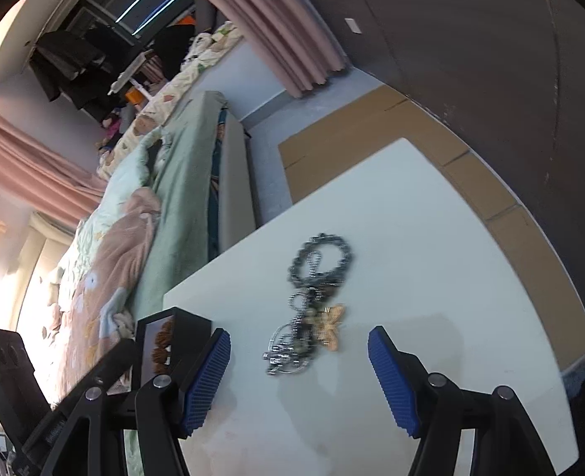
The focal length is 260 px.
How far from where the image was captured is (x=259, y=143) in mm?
1498

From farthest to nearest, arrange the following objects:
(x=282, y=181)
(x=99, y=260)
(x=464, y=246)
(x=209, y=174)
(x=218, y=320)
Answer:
(x=282, y=181)
(x=209, y=174)
(x=99, y=260)
(x=218, y=320)
(x=464, y=246)

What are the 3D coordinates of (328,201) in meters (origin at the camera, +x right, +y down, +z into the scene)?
(0.042, -0.042, 0.292)

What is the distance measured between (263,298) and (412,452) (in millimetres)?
216

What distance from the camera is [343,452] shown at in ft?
0.490

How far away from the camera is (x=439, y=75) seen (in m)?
0.592

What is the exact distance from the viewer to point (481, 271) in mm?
159

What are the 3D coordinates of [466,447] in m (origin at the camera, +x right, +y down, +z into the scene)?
(0.123, 0.142, 0.100)

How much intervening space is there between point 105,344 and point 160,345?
11.03 inches

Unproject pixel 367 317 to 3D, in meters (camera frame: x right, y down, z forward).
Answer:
(0.063, 0.066, 0.202)

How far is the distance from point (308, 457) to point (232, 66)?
178.1 centimetres

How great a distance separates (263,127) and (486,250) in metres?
1.650

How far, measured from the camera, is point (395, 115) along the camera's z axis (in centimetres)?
96.7

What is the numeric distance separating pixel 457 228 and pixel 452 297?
0.199 ft

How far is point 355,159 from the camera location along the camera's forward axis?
0.968m

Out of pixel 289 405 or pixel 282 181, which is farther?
pixel 282 181

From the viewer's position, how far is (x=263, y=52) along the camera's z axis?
1.159 metres

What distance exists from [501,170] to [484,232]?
641 mm

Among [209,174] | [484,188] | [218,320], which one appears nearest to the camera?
[218,320]

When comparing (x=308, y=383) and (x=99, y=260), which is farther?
(x=99, y=260)

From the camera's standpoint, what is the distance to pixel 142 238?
1.907ft

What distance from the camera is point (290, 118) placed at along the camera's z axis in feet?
4.759

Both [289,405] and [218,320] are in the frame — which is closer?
[289,405]
